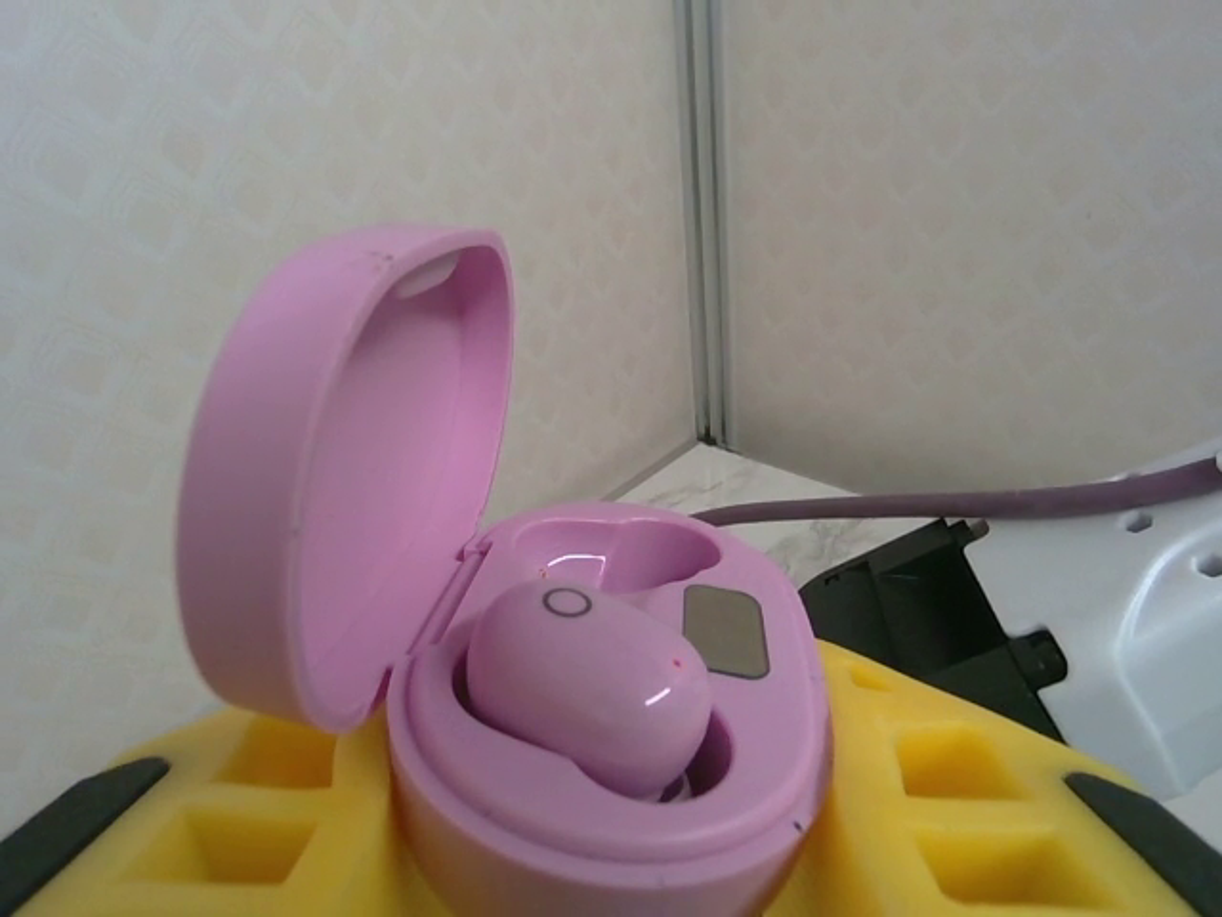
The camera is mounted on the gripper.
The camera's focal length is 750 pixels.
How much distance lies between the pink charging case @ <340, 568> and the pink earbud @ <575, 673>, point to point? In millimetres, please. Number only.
27
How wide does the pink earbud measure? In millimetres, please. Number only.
13
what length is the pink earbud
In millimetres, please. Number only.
21
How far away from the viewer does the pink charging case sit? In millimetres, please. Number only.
71
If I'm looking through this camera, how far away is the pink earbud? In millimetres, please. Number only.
58
